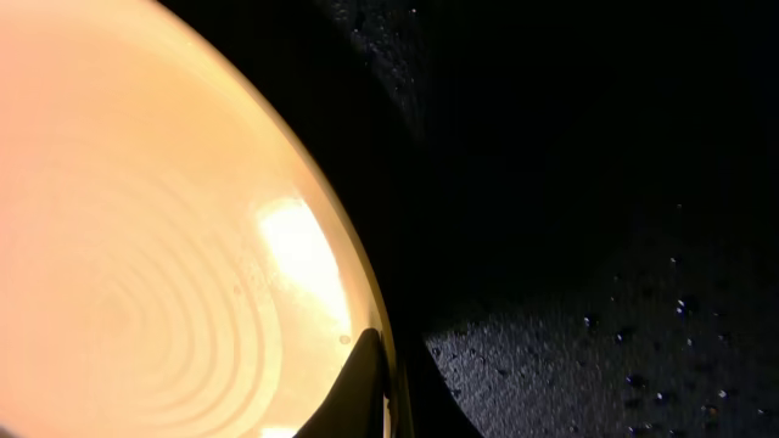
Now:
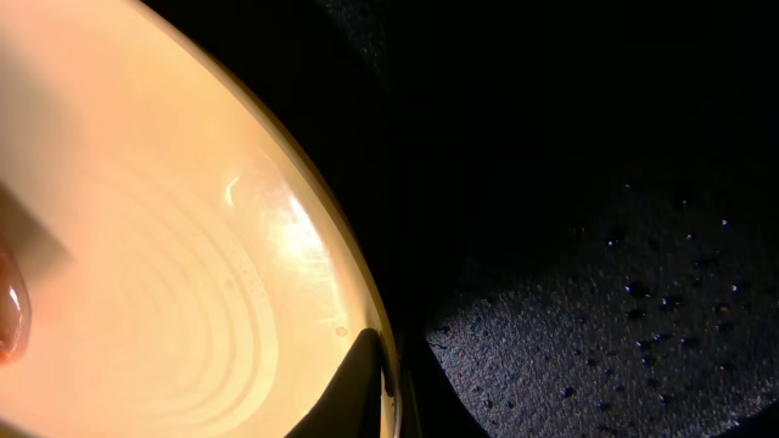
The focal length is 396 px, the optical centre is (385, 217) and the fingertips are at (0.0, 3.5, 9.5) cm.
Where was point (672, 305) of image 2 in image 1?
[665, 400]
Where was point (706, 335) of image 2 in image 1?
[693, 430]
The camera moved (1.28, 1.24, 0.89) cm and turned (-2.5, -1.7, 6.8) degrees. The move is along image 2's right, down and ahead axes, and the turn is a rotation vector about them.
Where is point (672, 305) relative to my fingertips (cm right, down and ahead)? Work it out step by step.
Same point in image 1: (665, 400)
Lens distortion: small
Without the rotation = (665, 400) rotated by (2.5, 1.7, -6.8) degrees = (697, 348)
Disparity in y = 348 - 305 = 43 px
Pixels from centre = 348 - 217 = 131 px
Depth = (focal length * move down - pixels from centre * move ahead) / disparity = (396 * 1.24 - 131 * 0.89) / 43 = (491.04 - 116.59) / 43 = 374.45 / 43 = 8.7 cm
Right of the camera = (x - centre x) * depth / focal length = (672 - 385) * 8.7 / 396 = 6.3 cm
Down from the camera = (y - centre y) * depth / focal length = (305 - 217) * 8.7 / 396 = 1.9 cm
From the fingertips = (right, down, depth) - fingertips = (6.3, 1.9, 8.7) - (0.0, 3.5, 9.5) = (6.3, -1.6, -0.8) cm
If I closed now, would that point be between the fingertips? no
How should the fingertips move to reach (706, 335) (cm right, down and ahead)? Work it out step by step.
Same point in image 1: (693, 430)
Lens distortion: small
Without the rotation = (693, 430) rotated by (2.5, 1.7, -6.8) degrees = (728, 375)
Disparity in y = 375 - 335 = 40 px
Pixels from centre = 375 - 217 = 158 px
Depth = (focal length * move down - pixels from centre * move ahead) / disparity = (396 * 1.24 - 158 * 0.89) / 40 = (491.04 - 140.62) / 40 = 350.42 / 40 = 8.8 cm
Right of the camera = (x - centre x) * depth / focal length = (706 - 385) * 8.8 / 396 = 7.1 cm
Down from the camera = (y - centre y) * depth / focal length = (335 - 217) * 8.8 / 396 = 2.6 cm
From the fingertips = (right, down, depth) - fingertips = (7.1, 2.6, 8.8) - (0.0, 3.5, 9.5) = (7.1, -0.9, -0.7) cm
If I closed now, would that point be between the fingertips? no
